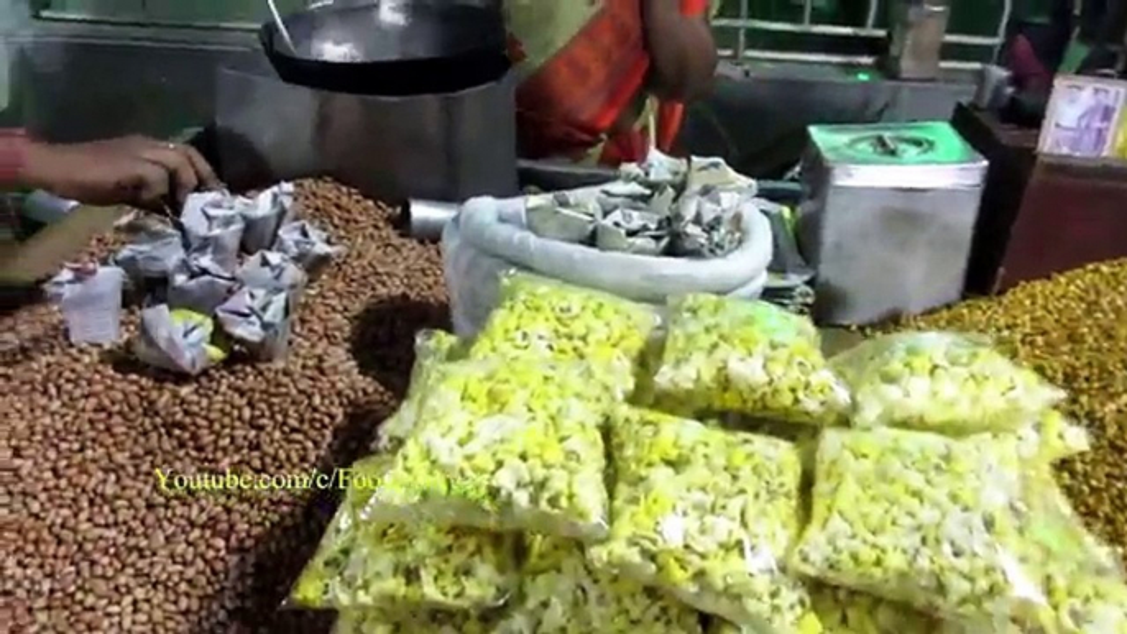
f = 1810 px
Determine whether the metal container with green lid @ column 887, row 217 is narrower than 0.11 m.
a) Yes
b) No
b) No
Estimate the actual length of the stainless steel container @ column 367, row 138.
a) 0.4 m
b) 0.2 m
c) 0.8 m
a) 0.4 m
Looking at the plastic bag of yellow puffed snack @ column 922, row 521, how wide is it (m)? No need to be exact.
0.2 m
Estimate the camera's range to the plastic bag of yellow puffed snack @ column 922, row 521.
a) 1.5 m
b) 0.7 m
a) 1.5 m
